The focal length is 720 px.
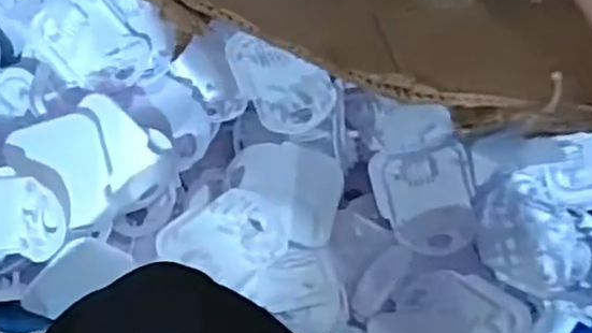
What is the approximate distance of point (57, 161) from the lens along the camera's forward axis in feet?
1.936

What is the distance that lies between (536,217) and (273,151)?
0.892 ft

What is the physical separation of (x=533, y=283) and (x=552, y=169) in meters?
0.120

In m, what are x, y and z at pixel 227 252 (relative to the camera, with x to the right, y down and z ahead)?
(-0.063, 0.077, 0.650)

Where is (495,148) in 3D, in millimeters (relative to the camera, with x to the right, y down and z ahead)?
(188, -18, 767)

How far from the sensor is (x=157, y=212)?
2.193 ft

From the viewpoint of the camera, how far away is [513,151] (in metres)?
0.773

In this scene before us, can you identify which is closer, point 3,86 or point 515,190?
point 3,86

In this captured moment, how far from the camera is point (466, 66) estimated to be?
1.795 ft

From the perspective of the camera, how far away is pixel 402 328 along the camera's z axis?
0.743m

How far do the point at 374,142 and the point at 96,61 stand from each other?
0.928 feet

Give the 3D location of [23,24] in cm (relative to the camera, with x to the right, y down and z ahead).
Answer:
(-25.5, -13.4, 63.9)

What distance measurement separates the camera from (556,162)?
783 mm

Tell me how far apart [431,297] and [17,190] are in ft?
1.346

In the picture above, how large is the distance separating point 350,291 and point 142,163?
0.250m

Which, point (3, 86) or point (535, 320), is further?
point (535, 320)

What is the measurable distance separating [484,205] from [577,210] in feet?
0.370

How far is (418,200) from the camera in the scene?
75.1 cm

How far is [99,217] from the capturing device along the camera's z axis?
23.50 inches

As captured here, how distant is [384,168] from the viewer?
2.415 feet
